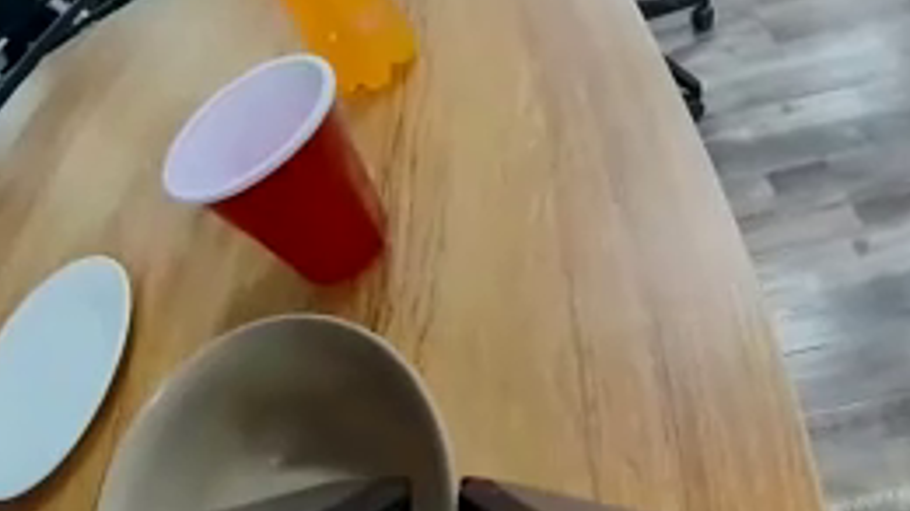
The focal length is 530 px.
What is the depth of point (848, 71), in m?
1.09
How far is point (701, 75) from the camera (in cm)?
126.5
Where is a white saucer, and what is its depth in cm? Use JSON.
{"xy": [57, 355], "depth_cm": 27.6}
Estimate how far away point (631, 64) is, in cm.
24.4
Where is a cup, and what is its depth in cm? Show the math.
Location: (288, 187)
Edges: (206, 206), (354, 153)
Size in the image = √((354 − 206)² + (206 − 153)²) = 157 px
Physical size ≈ 5.6 cm
Distance = focal length × physical size ÷ size in the image = 530 × 5.6 ÷ 157 = 18.9 cm
